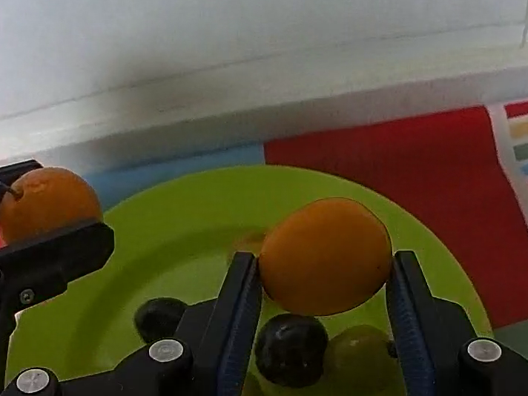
[request] Which direction of camera yaw, right or left, would bring the green fruit at (360, 363) closer to the middle of the image?
[reply] Right.
[request] Pulling the green plate at (178, 232) toward the side edge of the photo it's farthest from: right or left?
[reply] Right.
[request] Which way should the green plate at (178, 232) be pushed to move it toward the middle of the photo, right or left?
[reply] Right.
